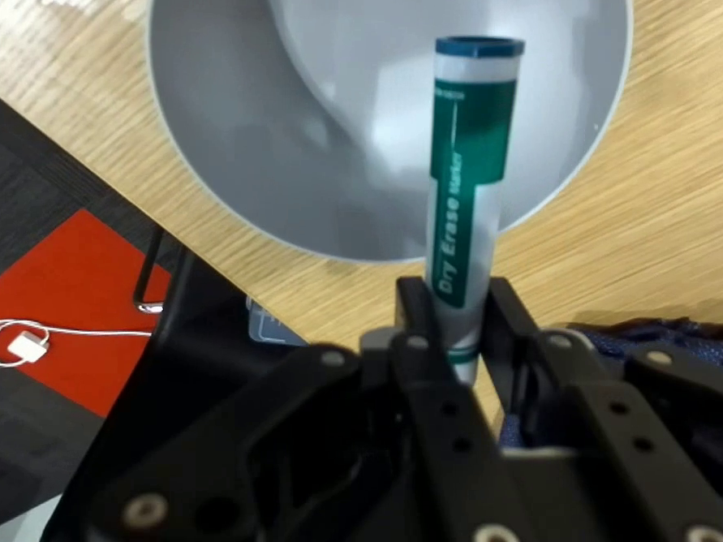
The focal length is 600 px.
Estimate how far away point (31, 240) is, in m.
1.162
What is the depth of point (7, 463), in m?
1.683
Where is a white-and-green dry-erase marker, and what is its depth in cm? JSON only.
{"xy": [477, 60], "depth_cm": 12.0}
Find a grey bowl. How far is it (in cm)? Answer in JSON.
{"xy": [293, 37], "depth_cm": 26.1}
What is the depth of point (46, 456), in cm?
165.4
